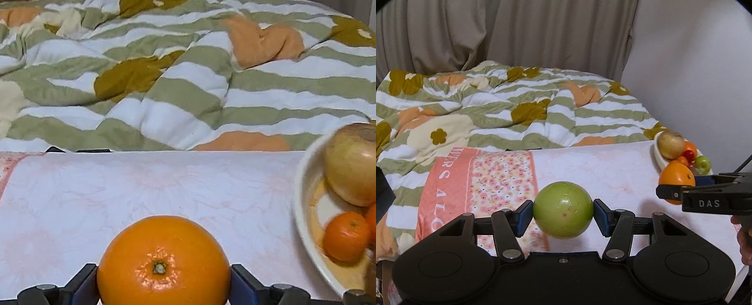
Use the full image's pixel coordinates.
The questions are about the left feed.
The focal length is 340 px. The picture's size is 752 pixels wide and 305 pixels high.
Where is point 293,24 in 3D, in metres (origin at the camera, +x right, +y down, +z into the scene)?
(0.293, -0.356, 0.866)

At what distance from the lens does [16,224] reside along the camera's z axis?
0.860 ft

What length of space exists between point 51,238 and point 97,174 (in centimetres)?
7.4

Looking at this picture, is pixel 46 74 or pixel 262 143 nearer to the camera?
pixel 262 143

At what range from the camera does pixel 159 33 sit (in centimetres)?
85.9

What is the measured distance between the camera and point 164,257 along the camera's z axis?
0.11 metres

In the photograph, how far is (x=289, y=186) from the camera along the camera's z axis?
0.960 feet

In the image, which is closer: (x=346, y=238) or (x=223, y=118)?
(x=346, y=238)

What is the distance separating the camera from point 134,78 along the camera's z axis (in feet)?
2.27

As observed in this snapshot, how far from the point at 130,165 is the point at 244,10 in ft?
2.79

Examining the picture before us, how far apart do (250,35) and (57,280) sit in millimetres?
737

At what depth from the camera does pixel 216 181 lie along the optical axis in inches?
11.71

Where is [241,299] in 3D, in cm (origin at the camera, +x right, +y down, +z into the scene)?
(2.0, 5.1, 11.0)

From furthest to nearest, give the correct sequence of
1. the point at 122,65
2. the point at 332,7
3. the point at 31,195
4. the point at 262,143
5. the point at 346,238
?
the point at 332,7 → the point at 122,65 → the point at 262,143 → the point at 31,195 → the point at 346,238

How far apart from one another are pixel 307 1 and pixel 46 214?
1.22 m

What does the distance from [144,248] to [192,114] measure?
0.50m

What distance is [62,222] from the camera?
26.6cm

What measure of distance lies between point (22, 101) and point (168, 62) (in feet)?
1.10

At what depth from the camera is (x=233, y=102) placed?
69.5cm

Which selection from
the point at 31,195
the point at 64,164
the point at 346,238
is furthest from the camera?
the point at 64,164

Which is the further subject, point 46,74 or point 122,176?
point 46,74

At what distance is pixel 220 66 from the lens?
715 mm

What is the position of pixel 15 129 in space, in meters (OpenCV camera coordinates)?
(-0.343, -0.053, 0.624)
